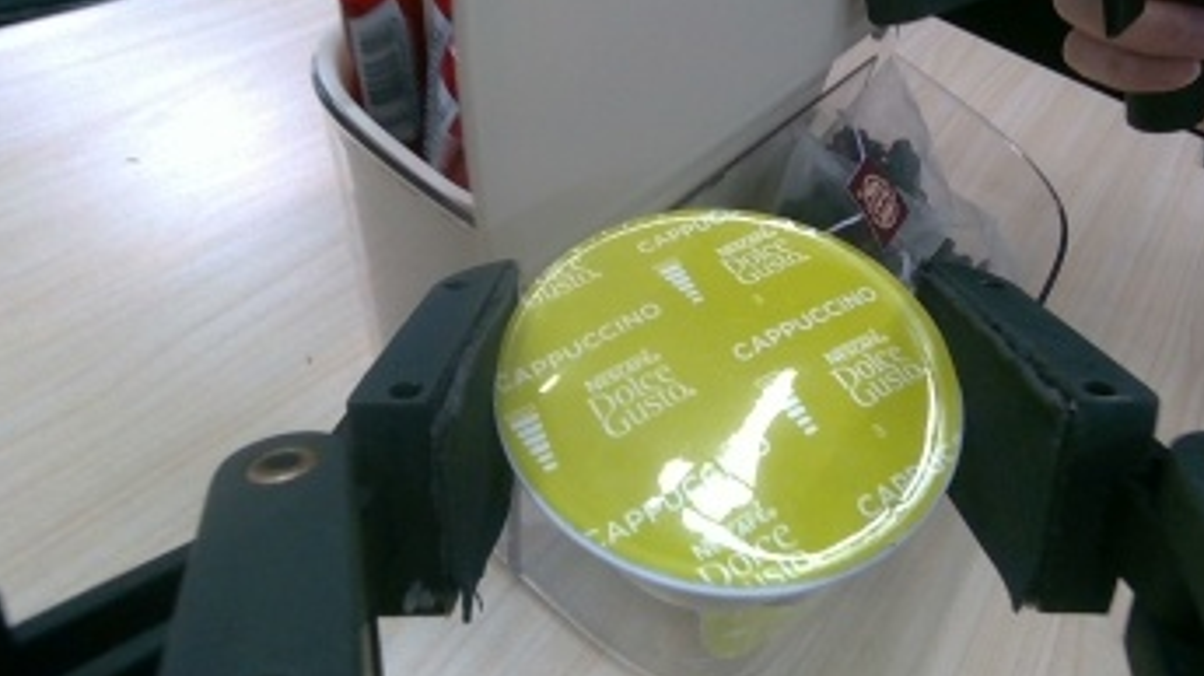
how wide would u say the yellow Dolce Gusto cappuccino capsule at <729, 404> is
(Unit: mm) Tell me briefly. Just about 46 mm.
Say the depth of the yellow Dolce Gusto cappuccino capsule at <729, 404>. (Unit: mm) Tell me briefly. Roughly 74 mm.
